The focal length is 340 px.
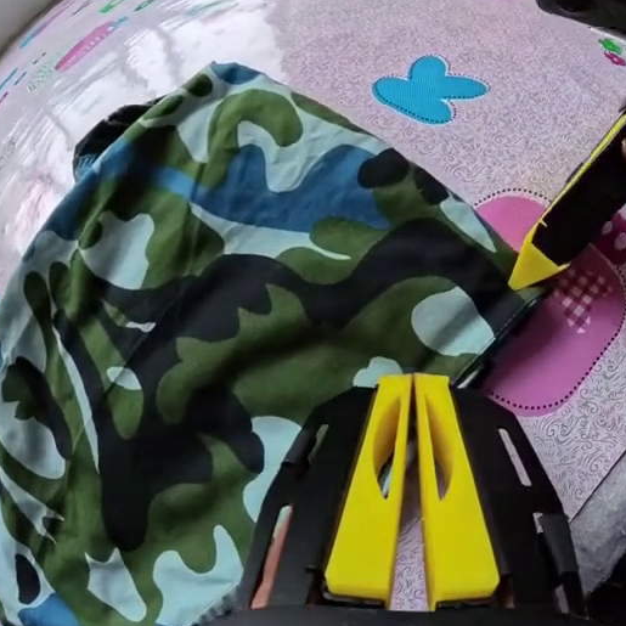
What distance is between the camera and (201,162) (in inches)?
9.98

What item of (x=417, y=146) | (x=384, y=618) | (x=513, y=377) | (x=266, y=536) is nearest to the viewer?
(x=384, y=618)

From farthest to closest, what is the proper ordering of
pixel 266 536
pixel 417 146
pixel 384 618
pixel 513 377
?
1. pixel 417 146
2. pixel 513 377
3. pixel 266 536
4. pixel 384 618

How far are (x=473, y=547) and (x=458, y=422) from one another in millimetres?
42

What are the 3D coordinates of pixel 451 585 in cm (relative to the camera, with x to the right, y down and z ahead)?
(2.4, 5.2, 4.7)

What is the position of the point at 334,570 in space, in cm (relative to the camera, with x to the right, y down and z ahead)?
(0.2, 5.1, 5.6)

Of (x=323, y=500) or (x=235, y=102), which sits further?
(x=235, y=102)

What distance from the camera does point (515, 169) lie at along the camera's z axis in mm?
249

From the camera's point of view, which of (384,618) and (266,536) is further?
(266,536)

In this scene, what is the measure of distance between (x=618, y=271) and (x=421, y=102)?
0.778 feet

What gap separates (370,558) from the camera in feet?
0.187

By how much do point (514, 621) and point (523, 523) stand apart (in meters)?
0.027

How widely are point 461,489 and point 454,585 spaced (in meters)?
0.025

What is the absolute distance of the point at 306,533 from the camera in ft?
0.214

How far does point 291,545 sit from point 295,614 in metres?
0.020

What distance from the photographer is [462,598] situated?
1.77 inches

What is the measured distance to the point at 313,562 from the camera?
5.8 centimetres

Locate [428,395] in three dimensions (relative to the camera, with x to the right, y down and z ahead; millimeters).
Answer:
(38, 27, 105)

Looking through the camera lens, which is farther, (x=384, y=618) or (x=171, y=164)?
(x=171, y=164)

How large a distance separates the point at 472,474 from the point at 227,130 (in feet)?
0.916

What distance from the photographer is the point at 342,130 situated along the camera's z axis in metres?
0.239

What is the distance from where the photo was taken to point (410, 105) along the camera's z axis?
0.961 ft

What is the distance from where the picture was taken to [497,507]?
0.200 feet
